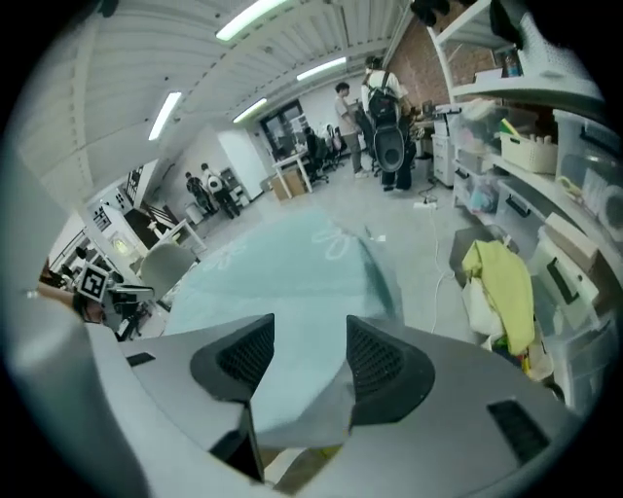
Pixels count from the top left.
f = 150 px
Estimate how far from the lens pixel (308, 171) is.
Depth: 285.8 cm.

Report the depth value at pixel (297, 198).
Close to 280.1 cm.

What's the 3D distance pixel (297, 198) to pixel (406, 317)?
Estimated: 261.8 cm.

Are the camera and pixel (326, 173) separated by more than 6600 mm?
no

